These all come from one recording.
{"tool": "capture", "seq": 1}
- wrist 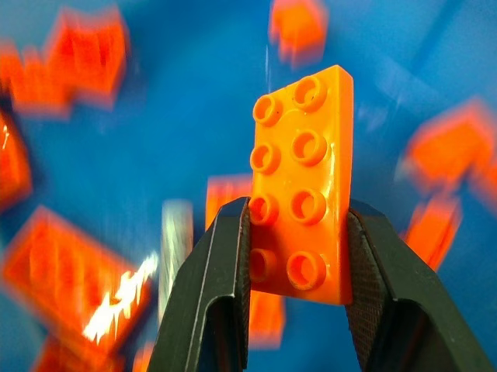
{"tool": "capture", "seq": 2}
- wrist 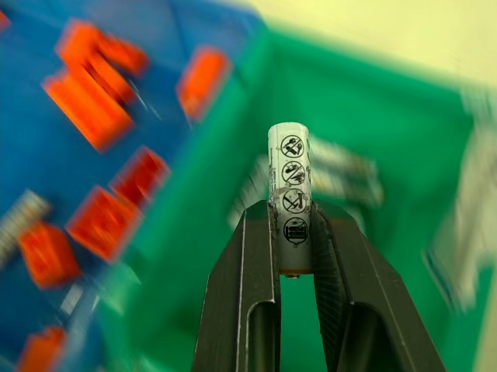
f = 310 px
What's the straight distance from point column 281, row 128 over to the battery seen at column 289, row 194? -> The distance separating point column 281, row 128 and the battery seen at column 289, row 194 is roughly 2.5 centimetres.
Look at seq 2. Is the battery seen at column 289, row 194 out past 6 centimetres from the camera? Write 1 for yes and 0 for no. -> 1
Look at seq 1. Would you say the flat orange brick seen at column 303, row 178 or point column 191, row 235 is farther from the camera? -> Of the flat orange brick seen at column 303, row 178 and point column 191, row 235, the one with the larger depth is point column 191, row 235.
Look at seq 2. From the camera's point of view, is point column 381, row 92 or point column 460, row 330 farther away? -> Checking point column 460, row 330 against point column 381, row 92, the farther from the camera turns out to be point column 381, row 92.
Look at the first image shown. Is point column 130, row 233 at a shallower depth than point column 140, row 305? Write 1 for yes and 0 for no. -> 0
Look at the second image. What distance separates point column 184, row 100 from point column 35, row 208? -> Between point column 184, row 100 and point column 35, row 208, the distance is 11.5 centimetres.
